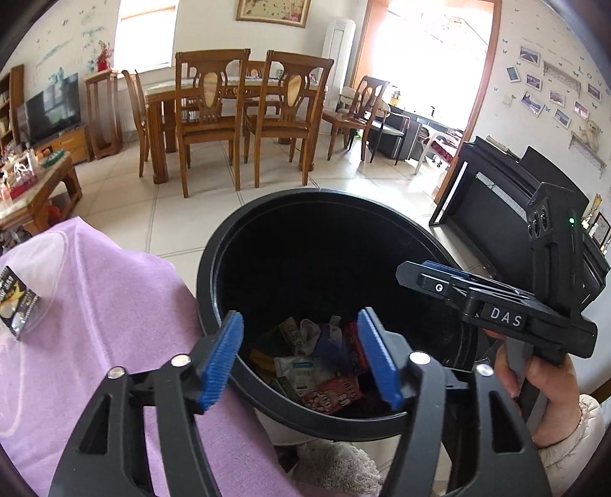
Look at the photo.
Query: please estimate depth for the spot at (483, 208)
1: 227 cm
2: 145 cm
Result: 2
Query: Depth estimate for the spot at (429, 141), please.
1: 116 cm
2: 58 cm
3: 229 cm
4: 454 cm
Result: 3
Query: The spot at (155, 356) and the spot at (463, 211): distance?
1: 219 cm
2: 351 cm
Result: 1
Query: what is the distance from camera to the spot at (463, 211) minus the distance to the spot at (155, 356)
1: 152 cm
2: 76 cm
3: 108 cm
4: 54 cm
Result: 1
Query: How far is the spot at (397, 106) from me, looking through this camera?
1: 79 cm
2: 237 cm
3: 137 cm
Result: 2
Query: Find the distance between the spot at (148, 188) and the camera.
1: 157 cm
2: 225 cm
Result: 1
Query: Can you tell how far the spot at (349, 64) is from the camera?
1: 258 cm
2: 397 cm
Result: 1
